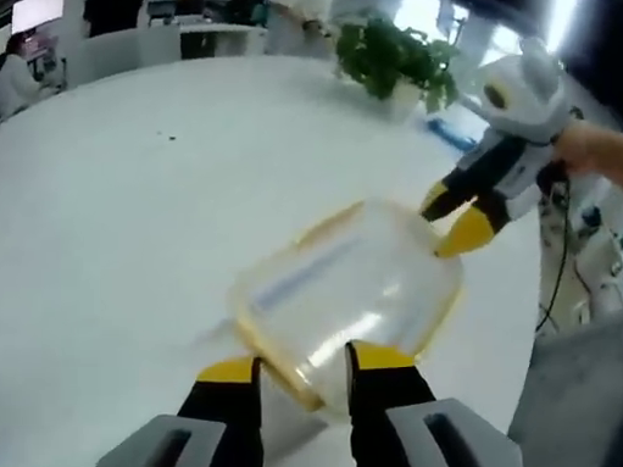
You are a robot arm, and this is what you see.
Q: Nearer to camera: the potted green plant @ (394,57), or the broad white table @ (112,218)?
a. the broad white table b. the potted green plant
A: a
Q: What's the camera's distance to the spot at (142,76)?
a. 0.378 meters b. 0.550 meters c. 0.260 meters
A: b
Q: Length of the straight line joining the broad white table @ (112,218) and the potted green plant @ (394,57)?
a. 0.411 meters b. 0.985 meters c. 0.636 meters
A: c
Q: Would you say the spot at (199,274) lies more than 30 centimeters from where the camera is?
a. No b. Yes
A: a
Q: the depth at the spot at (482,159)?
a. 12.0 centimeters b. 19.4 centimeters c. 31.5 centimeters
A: b
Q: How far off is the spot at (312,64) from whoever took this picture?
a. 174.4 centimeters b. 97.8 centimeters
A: b
